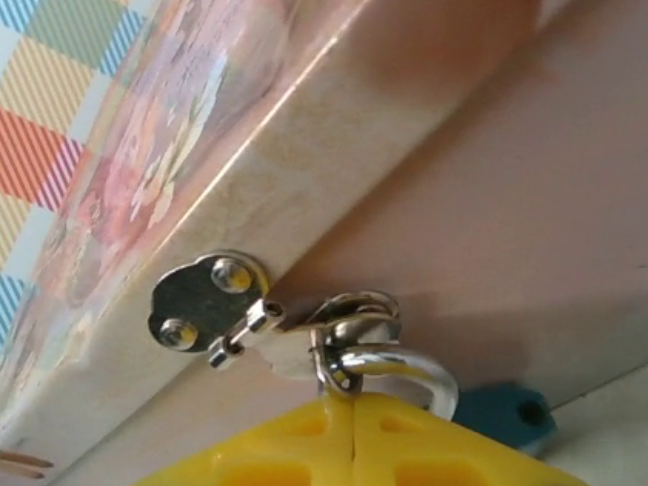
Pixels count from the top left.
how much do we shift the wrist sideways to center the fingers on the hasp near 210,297 1.8cm left, more or less.
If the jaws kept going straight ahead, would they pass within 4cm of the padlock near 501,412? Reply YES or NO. YES.
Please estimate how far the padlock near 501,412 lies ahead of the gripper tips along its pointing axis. Around 1.2cm to go.
